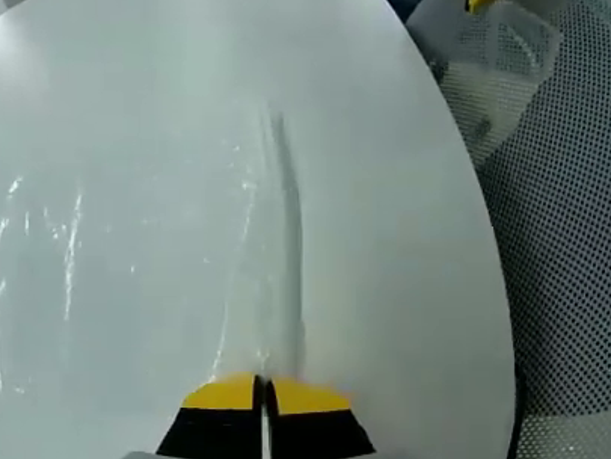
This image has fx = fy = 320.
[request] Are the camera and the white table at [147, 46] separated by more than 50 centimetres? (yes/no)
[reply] No
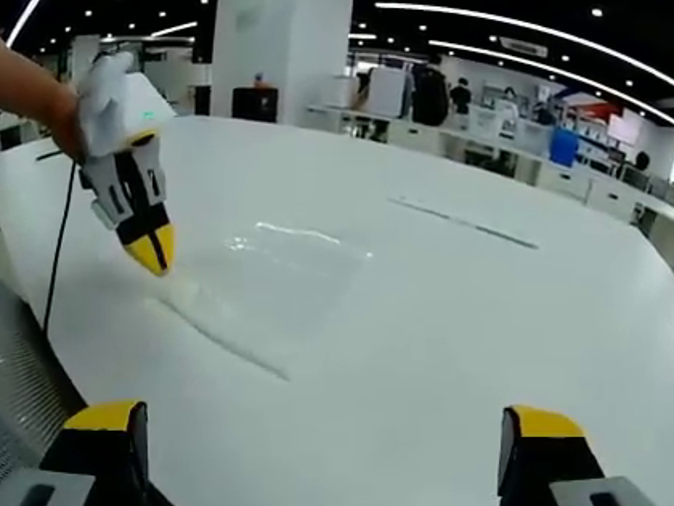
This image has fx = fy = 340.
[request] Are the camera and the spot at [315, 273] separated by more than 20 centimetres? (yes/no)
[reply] Yes
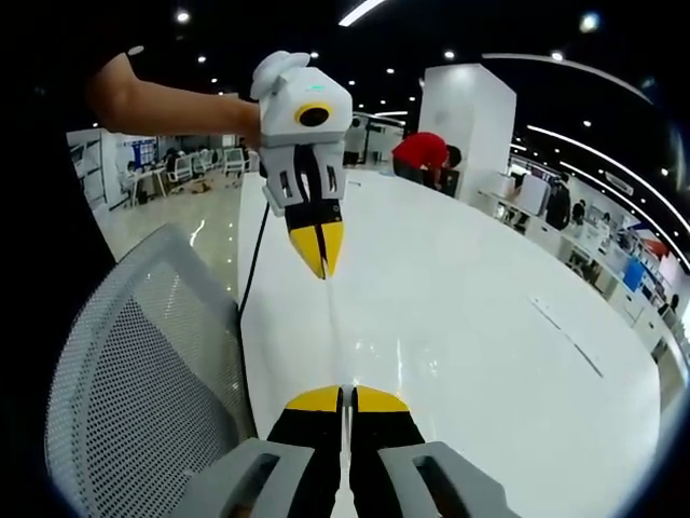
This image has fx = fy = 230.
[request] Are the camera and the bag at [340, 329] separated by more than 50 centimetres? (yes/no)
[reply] No
